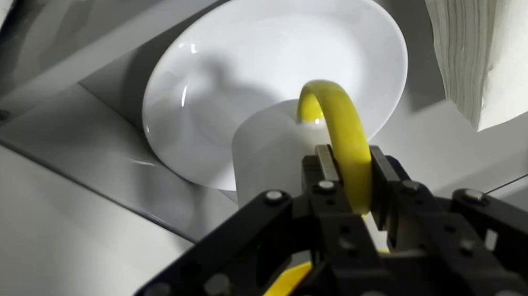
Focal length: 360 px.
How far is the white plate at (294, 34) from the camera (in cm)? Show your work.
Physical size ~ 17.6 cm
Edges: (144, 129), (399, 30)
Size in the image = sqrt((399 - 144)**2 + (129 - 30)**2) = 274 px
Distance from the camera = focal length * physical size / size in the image = 360 * 17.6 / 274 = 23.1 cm
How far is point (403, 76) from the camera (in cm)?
26.3
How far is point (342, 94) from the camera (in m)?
0.17
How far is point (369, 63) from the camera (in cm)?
25.9
